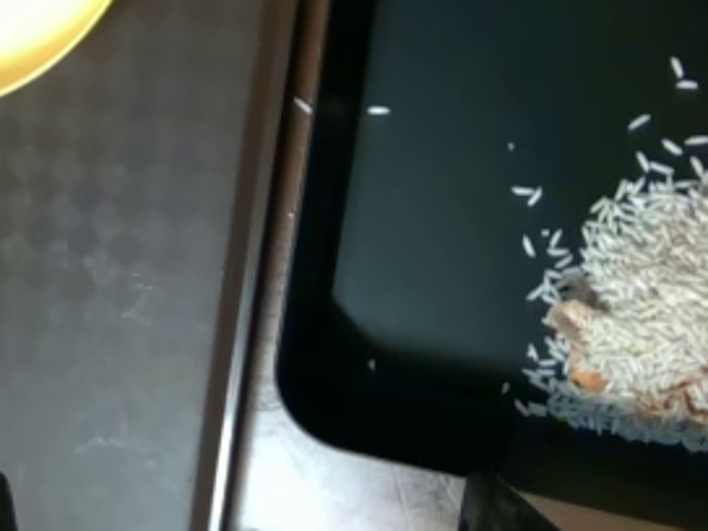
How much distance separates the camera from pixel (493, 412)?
approximately 12.0 in
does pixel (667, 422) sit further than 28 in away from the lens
no
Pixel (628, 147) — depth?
approximately 11.0 in
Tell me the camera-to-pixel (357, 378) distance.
approximately 12.0 in
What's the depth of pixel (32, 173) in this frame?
approximately 12.0 in
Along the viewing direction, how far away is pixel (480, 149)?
approximately 11.3 in
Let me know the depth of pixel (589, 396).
approximately 11.8 in
